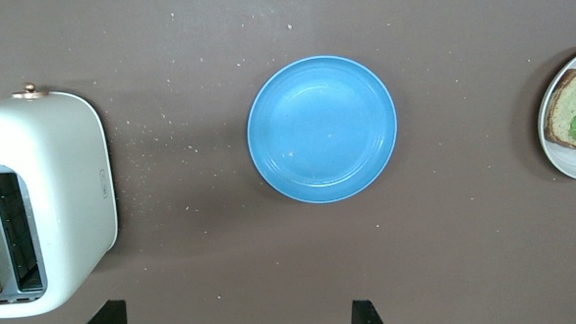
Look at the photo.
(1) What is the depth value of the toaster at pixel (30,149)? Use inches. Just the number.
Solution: 13.9
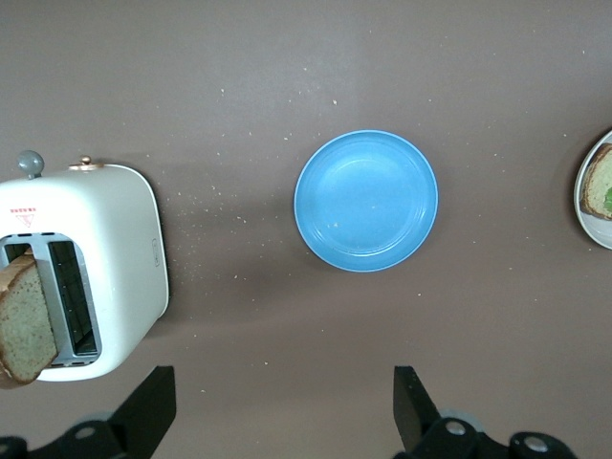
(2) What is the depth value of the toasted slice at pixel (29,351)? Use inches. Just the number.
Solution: 13.8
